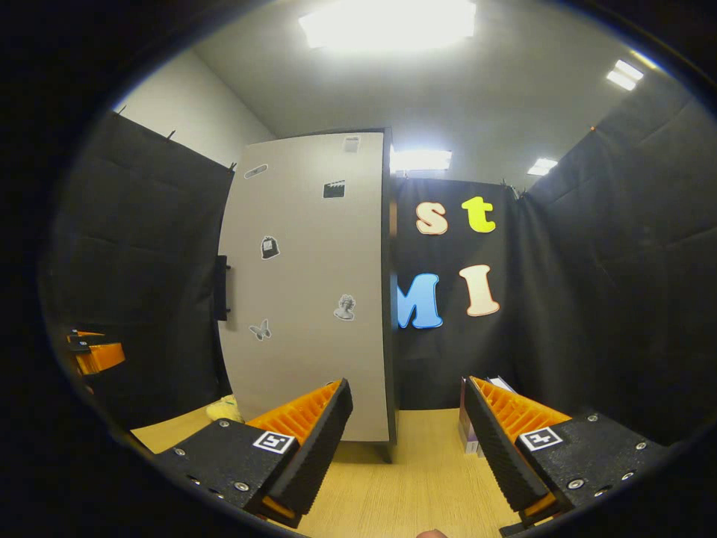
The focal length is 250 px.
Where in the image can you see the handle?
[221,288]

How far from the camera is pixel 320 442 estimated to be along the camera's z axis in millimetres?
79

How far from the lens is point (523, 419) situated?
0.067 meters

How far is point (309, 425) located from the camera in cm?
9.0

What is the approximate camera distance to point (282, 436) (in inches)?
2.69

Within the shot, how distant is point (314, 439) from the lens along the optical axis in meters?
0.077

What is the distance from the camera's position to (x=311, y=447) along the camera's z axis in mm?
70

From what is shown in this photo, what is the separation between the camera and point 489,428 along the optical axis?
2.89 inches
